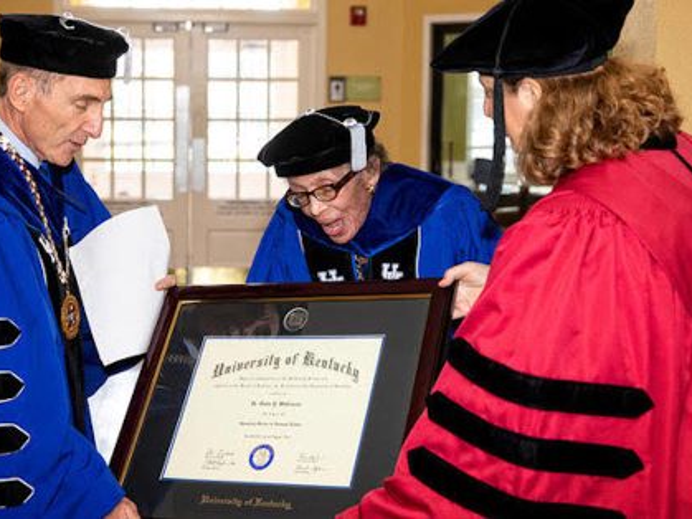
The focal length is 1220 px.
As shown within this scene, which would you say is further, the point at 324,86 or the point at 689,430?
the point at 324,86

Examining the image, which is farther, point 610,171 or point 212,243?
point 212,243

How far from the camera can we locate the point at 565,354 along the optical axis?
166 cm

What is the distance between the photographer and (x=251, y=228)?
11744mm

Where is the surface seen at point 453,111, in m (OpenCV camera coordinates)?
(0.97, -1.34, 11.17)

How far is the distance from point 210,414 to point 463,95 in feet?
29.7

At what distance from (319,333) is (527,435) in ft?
2.52

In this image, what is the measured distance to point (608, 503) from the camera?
168cm

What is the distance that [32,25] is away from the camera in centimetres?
237

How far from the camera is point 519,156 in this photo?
5.94ft

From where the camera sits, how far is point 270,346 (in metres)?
2.40

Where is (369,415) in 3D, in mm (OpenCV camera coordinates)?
(42, 287, 2249)

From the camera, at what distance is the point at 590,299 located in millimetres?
1647

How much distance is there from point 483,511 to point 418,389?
1.75 ft

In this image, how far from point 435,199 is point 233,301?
71 centimetres

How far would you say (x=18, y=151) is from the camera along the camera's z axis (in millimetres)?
2452

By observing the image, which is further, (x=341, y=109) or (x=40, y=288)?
(x=341, y=109)

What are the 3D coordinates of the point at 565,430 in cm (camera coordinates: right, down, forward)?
(30, 23, 166)

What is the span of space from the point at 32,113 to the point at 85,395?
0.60 m

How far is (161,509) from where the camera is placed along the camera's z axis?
7.51 feet

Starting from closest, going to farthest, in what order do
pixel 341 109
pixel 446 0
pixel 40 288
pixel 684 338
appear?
pixel 684 338 → pixel 40 288 → pixel 341 109 → pixel 446 0

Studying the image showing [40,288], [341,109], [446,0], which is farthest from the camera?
[446,0]

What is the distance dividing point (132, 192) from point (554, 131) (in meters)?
10.2
